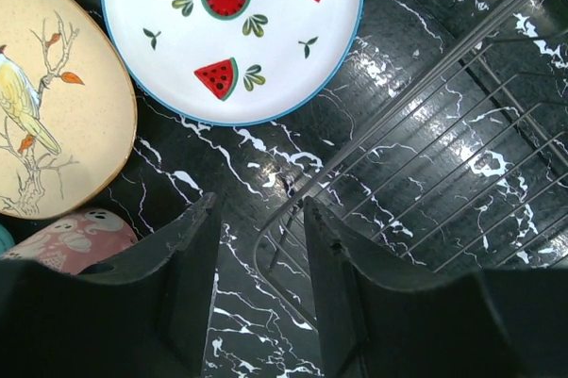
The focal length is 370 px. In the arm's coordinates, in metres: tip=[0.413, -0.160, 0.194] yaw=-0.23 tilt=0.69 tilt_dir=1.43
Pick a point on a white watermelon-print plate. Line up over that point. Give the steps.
White watermelon-print plate: pixel (231, 19)
Where the gripper would land: (280, 142)
Error right in the image ~ -0.041 m
Error up in the image ~ 0.101 m
Image right, in the arm's axes = (cos(yaw), sin(yaw)) = (cos(-0.23), sin(-0.23)) = (0.974, -0.228)
Image up, in the arm's axes = (-sin(yaw), cos(yaw)) = (0.228, 0.974)
Move = error right * image right + error up * image up = -0.041 * (0.974, -0.228) + 0.101 * (0.228, 0.974) = (-0.017, 0.108) m
New position = tip + move = (0.413, -0.160) + (-0.017, 0.108) = (0.396, -0.052) m
Distance to move = sqrt((-0.017)**2 + 0.108**2) = 0.109 m
Already lined up (within 0.02 m)? 0.109 >= 0.02, so no
